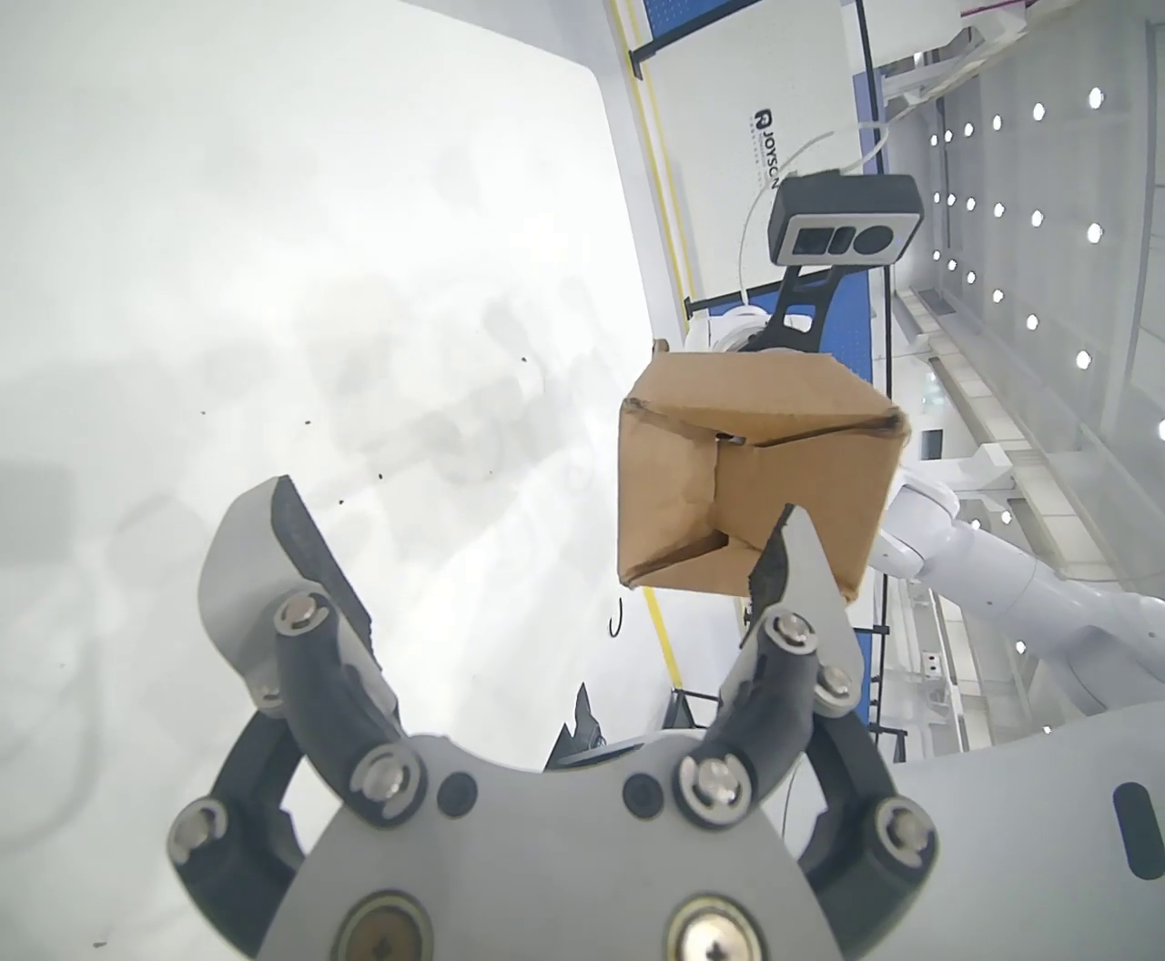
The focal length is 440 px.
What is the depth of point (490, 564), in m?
0.347
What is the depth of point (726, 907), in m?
0.046
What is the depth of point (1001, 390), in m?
4.761
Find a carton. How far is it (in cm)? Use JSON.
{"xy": [753, 471], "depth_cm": 15.9}
